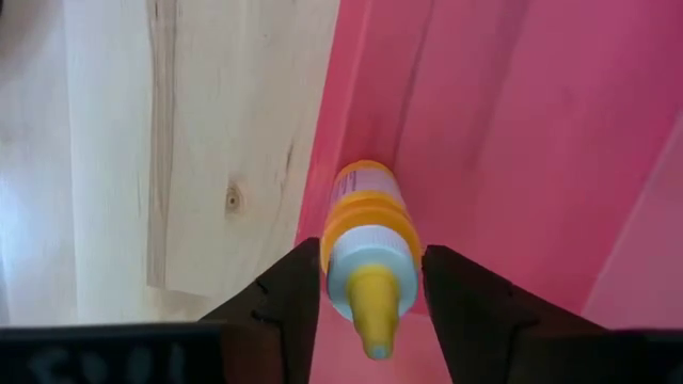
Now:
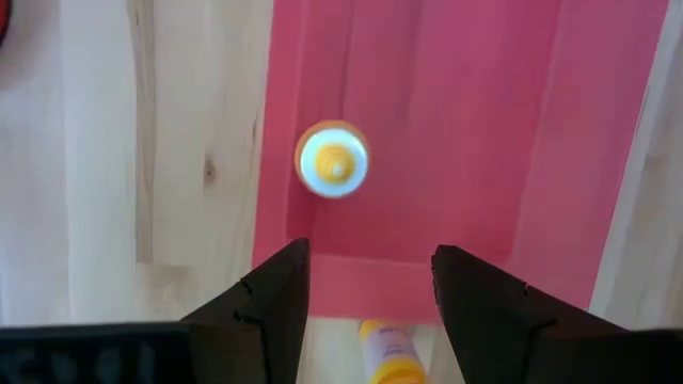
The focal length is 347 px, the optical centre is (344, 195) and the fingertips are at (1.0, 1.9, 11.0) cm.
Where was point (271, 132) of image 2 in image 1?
[317, 157]
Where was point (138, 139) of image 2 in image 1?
[152, 153]
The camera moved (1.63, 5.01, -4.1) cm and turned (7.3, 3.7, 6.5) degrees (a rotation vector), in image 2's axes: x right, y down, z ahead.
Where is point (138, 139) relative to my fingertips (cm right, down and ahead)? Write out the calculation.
Match in image 1: (152, 153)
Lens distortion: small
With the camera's turn undone = (152, 153) rotated by (-7.3, -3.7, -6.5) degrees = (121, 221)
Shift in y = 221 − 139 = 82 px
Pixels from centre = 221 − 195 = 26 px
Depth = (focal length × move down − pixels from centre × move ahead) / shift = (347 × 5.01 − 26 × (-4.1)) / 82 = (1738.47 − (-106.6)) / 82 = 1845.07 / 82 = 22.5 cm
Right of the camera ≈ -13.5 cm
Down from the camera ≈ -3.7 cm
Offset = (right, down, depth) − fingertips = (-13.5, -3.7, 22.5) − (1.0, 1.9, 11.0) = (-14.5, -5.6, 11.5) cm
Between the fingers? no
